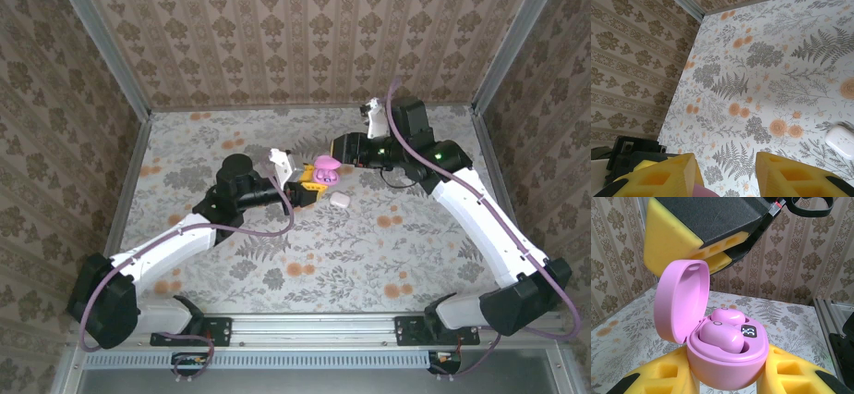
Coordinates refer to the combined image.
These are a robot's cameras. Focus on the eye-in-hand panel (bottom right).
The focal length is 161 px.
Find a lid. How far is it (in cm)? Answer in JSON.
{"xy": [681, 303], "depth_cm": 8.8}
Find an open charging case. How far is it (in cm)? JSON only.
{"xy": [731, 359], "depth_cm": 6.0}
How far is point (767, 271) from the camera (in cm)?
66.8
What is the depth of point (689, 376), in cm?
6.3
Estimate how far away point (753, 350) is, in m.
0.067
